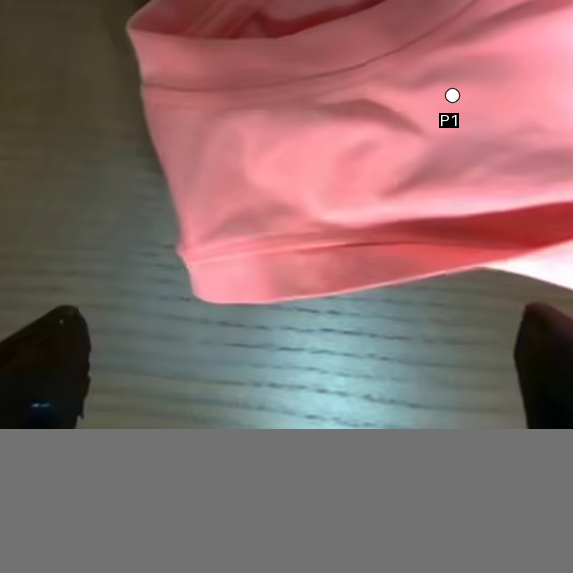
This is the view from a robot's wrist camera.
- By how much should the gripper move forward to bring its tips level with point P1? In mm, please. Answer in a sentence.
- Along where the gripper points, the separation between its tips and point P1 is 80 mm.
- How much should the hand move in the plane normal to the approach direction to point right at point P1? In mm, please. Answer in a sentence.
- To line the gripper up with point P1, it should move 49 mm right and 15 mm up.
